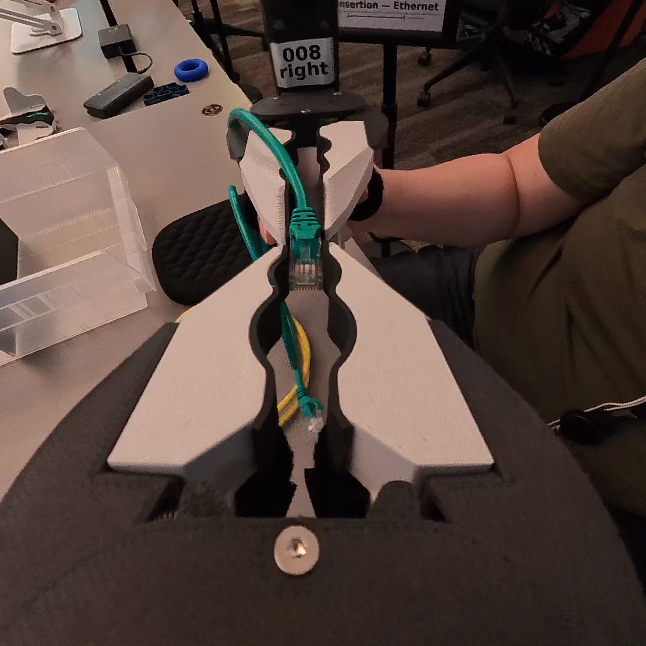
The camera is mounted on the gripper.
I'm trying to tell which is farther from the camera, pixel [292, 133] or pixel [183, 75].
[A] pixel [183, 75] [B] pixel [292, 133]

A

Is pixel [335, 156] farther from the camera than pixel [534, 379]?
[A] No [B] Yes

A

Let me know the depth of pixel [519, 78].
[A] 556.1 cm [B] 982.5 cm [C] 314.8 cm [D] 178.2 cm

D

